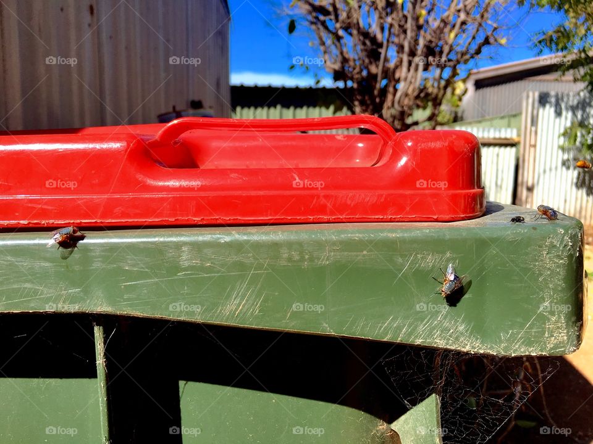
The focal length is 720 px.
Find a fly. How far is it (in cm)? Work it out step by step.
Pixel: (67, 240)
Edge pixels: (47, 246), (82, 232)
Size in pixels = sqrt((82 - 47)^2 + (246 - 232)^2) = 38 px
Physical size ≈ 1.3 cm
Depth = focal length * physical size / size in pixels = 720 * 1.3 / 38 = 24.6 cm
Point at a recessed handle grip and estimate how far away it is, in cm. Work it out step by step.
Pixel: (277, 126)
Edge pixels: (158, 133), (388, 124)
Size in pixels = sqrt((388 - 158)^2 + (133 - 124)^2) = 230 px
Physical size ≈ 9.6 cm
Depth = focal length * physical size / size in pixels = 720 * 9.6 / 230 = 30.1 cm
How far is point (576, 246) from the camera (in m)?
0.261
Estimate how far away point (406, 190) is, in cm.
28.0
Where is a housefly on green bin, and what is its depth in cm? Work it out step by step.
Pixel: (453, 285)
Edge pixels: (450, 263), (454, 304)
Size in pixels = sqrt((454 - 450)^2 + (304 - 263)^2) = 41 px
Physical size ≈ 1.5 cm
Depth = focal length * physical size / size in pixels = 720 * 1.5 / 41 = 26.3 cm
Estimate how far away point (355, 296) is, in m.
0.260
